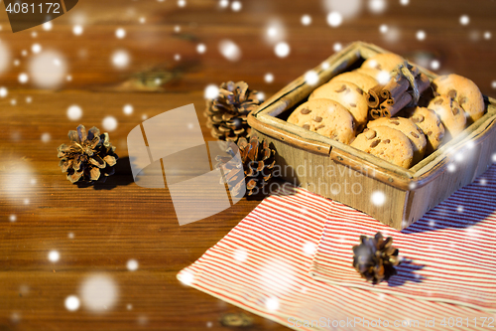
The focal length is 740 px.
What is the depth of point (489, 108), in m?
0.70
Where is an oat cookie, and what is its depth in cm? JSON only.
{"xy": [325, 119], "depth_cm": 67.3}
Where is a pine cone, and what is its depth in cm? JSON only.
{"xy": [231, 111], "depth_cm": 73.0}
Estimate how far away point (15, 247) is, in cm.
65.6
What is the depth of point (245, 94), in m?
0.73
